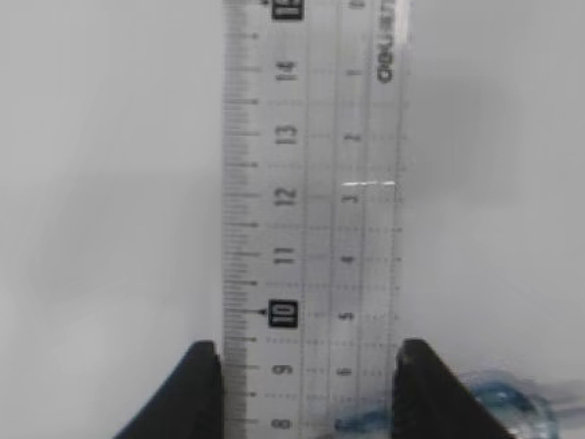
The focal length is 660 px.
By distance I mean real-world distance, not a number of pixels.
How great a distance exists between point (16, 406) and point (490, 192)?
0.121 metres

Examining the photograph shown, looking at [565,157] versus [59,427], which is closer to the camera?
[565,157]

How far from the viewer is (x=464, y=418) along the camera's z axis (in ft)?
0.291

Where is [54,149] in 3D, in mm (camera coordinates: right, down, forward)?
(-50, -15, 142)

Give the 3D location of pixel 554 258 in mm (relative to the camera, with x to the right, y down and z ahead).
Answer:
(58, 9, 143)

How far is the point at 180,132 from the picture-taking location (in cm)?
13.9

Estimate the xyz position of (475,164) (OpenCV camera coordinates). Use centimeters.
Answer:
(3.9, -1.2, 13.8)

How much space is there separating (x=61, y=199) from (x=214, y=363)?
0.197ft

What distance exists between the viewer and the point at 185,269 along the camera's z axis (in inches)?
5.84

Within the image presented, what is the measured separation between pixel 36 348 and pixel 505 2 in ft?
0.417

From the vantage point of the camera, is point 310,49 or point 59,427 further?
point 59,427

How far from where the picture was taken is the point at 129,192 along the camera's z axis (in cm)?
14.4

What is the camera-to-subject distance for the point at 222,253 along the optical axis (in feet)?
0.481

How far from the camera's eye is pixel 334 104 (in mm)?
114

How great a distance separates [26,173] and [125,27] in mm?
39

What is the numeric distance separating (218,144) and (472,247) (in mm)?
60

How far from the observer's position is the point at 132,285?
0.150 meters

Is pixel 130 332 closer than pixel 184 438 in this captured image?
No

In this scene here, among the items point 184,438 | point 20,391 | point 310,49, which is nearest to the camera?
point 184,438

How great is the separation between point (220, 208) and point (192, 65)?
31 millimetres

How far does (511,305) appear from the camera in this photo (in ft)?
0.482

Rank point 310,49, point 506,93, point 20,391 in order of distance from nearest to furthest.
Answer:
1. point 310,49
2. point 506,93
3. point 20,391

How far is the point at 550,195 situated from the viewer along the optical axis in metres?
0.139
